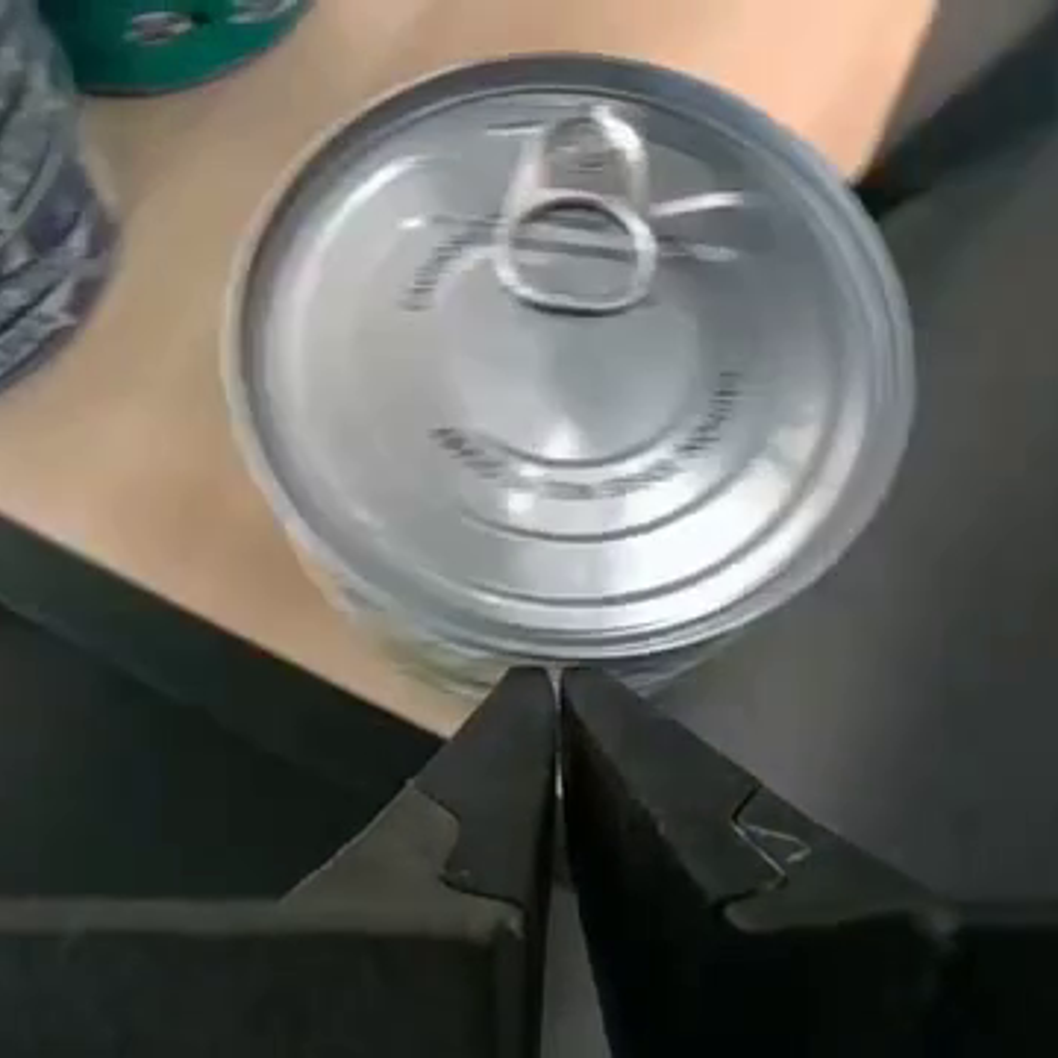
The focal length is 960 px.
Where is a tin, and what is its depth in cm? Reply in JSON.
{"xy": [568, 327], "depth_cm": 12.2}
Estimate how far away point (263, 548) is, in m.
0.18
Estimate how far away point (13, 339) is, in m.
0.17
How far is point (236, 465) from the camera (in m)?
0.18
